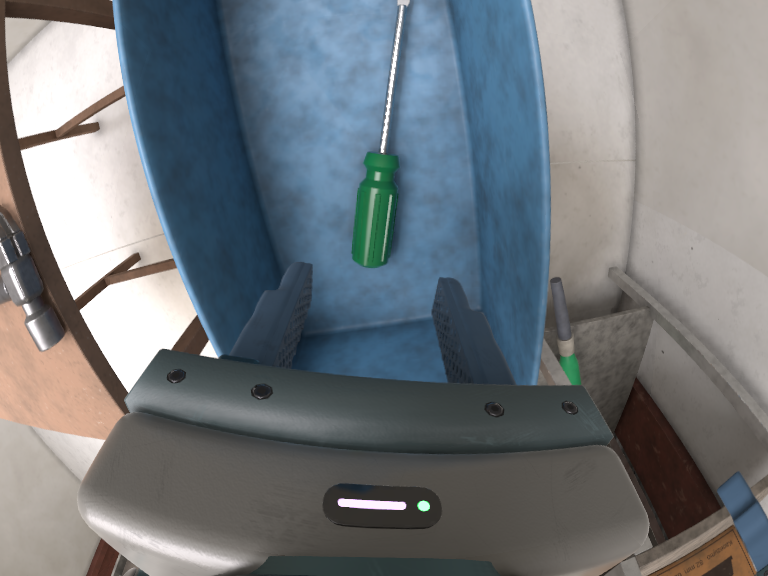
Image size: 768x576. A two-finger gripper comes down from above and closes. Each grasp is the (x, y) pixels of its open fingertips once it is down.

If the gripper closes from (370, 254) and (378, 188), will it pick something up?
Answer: No

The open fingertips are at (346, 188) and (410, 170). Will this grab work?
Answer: Yes

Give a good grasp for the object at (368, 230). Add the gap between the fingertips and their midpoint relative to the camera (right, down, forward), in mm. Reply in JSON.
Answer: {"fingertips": [[344, 203], [407, 210]], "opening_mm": 59, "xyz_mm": [-7, -75, 318]}

